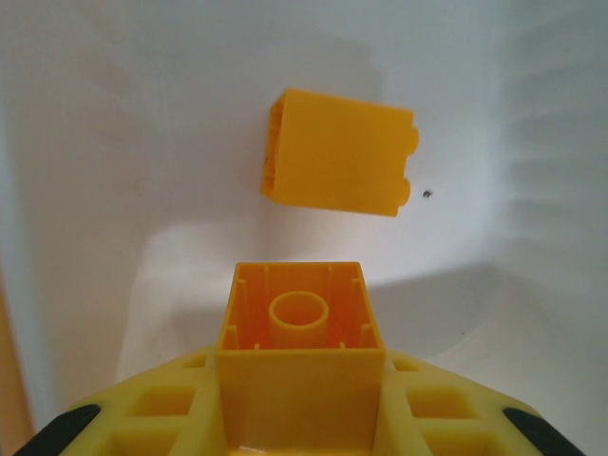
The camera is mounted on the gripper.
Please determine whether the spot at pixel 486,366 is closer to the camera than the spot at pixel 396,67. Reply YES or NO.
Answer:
NO
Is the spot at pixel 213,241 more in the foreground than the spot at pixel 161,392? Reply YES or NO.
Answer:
NO
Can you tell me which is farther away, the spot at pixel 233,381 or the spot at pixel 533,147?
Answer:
The spot at pixel 533,147
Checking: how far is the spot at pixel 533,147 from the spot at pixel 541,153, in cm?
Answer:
About 0.4 centimetres
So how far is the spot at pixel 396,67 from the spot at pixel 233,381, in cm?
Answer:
About 12.1 centimetres
